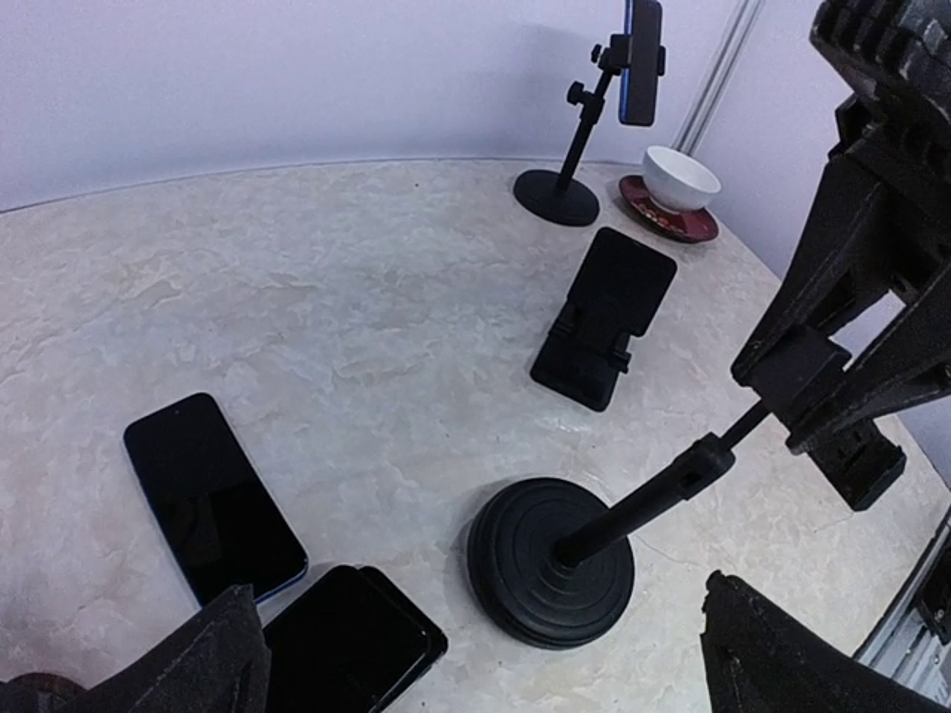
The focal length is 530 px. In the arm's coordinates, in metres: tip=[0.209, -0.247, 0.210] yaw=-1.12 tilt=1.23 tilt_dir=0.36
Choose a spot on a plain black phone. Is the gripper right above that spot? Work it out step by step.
Plain black phone: pixel (229, 535)
Where the gripper would land: (385, 707)
Gap right in the picture ~ -0.099 m
Gap up in the picture ~ 0.086 m
Picture right, in the arm's axes = (cos(yaw), sin(yaw)) = (cos(-1.12), sin(-1.12)) = (0.436, -0.900)
Picture up, in the arm's axes = (-sin(yaw), cos(yaw)) = (0.900, 0.436)
Move = gap right * picture right + gap up * picture up = -0.099 * (0.436, -0.900) + 0.086 * (0.900, 0.436) = (0.034, 0.127) m
New position = tip + move = (0.209, -0.247) + (0.034, 0.127) = (0.243, -0.120) m
Length of the move = sqrt(0.034**2 + 0.127**2) = 0.131 m
Lined up (within 0.02 m)? 0.131 >= 0.02, so no
